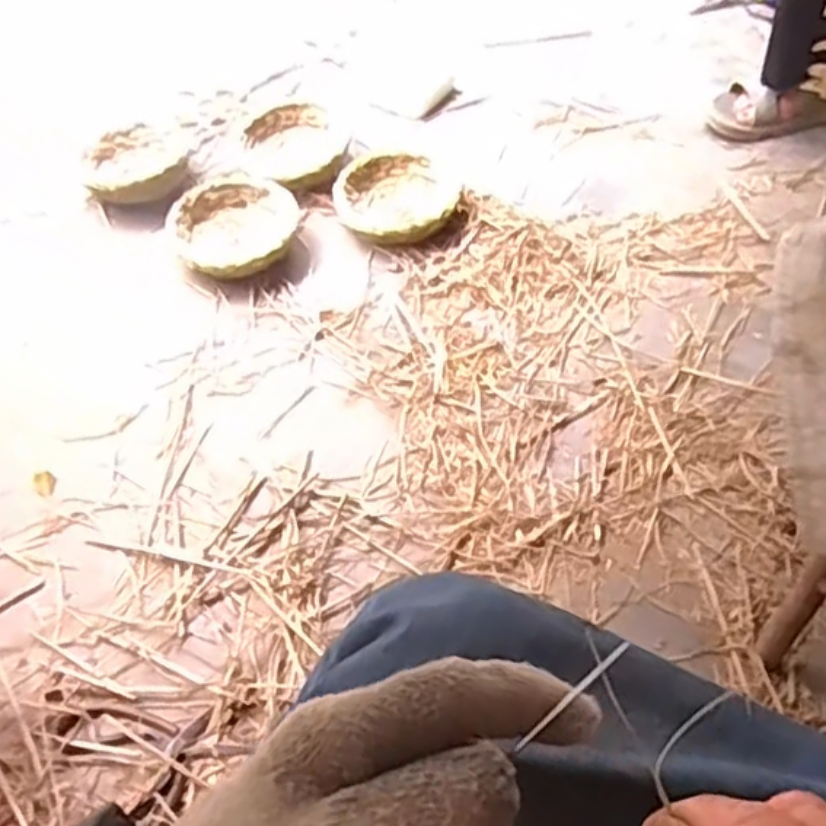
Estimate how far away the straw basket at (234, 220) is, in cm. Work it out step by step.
Edges: (166, 225), (300, 225)
Actual size: about 19.6 cm
Size in the image = 300 - 166 = 134 px
Focal length: about 870 px
Depth = focal length * actual size / size in the image = 870 * 19.6 / 134 = 127.3 cm
